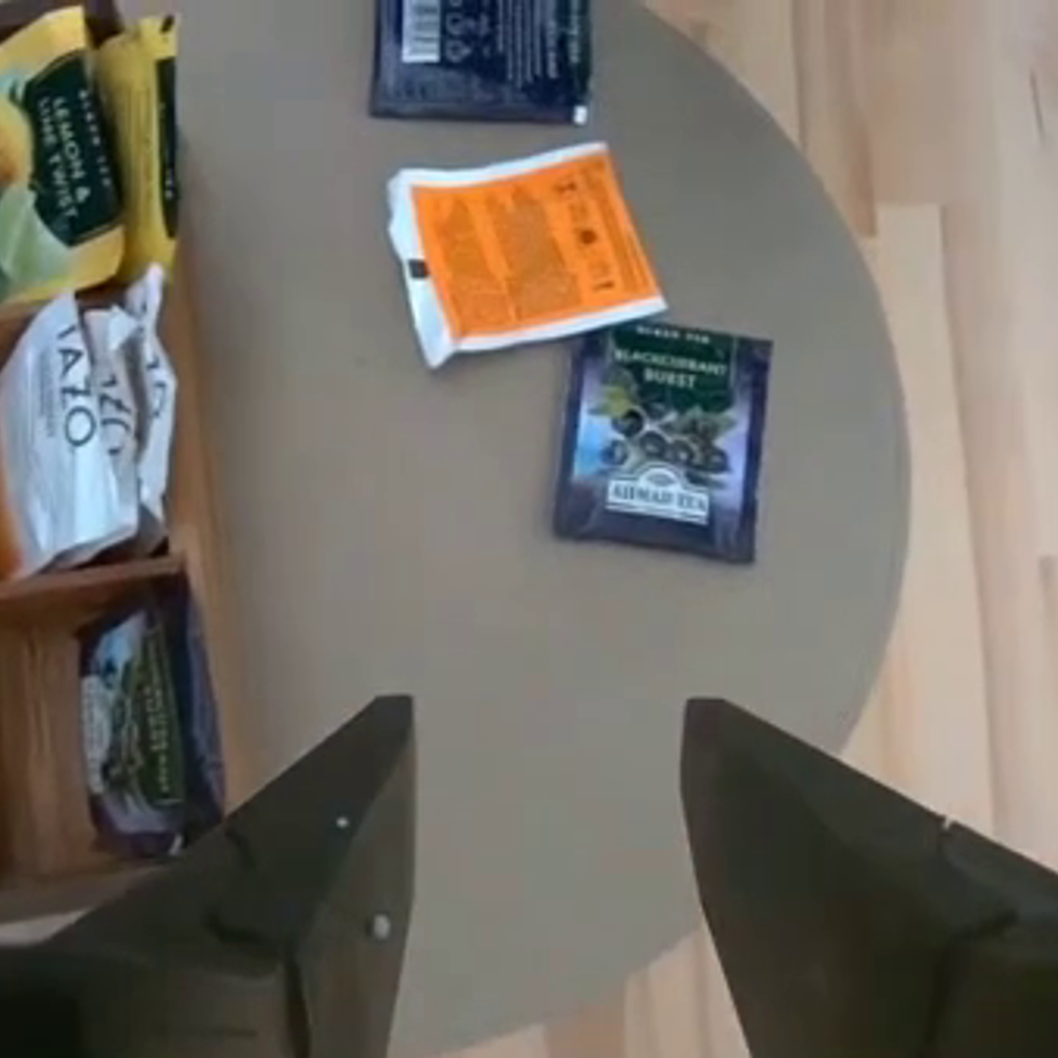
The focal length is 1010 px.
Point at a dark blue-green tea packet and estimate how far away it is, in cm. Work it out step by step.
Pixel: (666, 404)
Edge pixels: (653, 544), (676, 330)
Size in pixels = √((676 − 653)² + (544 − 330)²) = 215 px
True size ≈ 7.2 cm
Depth = focal length × true size / size in pixels = 1010 × 7.2 / 215 = 33.8 cm
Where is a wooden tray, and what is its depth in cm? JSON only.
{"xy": [14, 859], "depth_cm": 28.3}
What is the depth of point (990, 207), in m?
0.348
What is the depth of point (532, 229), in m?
0.332
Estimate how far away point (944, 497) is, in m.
0.327
